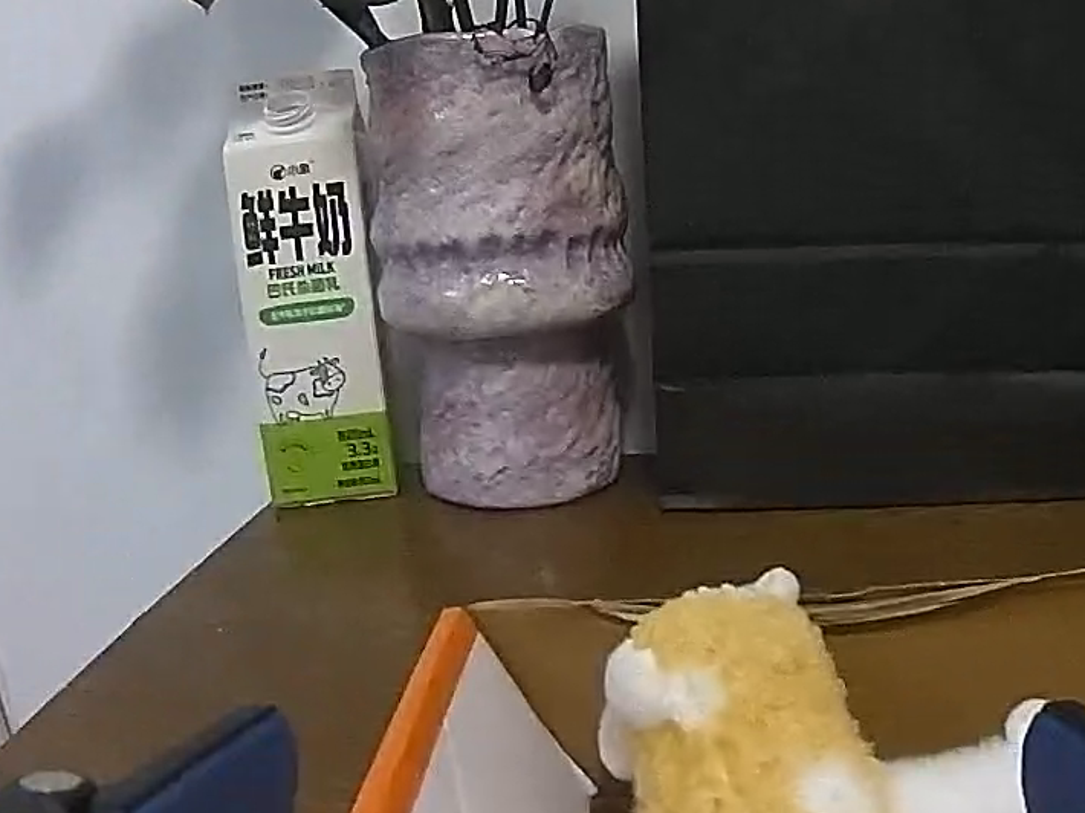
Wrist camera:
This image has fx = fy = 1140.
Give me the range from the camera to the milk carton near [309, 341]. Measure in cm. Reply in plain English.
The estimated depth of the milk carton near [309, 341] from the camera is 59.1 centimeters.
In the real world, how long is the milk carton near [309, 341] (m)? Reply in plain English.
The object referred to as the milk carton near [309, 341] is roughly 0.233 meters long.
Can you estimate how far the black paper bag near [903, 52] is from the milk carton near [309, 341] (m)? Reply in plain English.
The 3D distance between the milk carton near [309, 341] and the black paper bag near [903, 52] comes to 0.339 meters.
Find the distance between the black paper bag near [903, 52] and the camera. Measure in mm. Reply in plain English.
The black paper bag near [903, 52] has a depth from the camera of 507 millimeters.
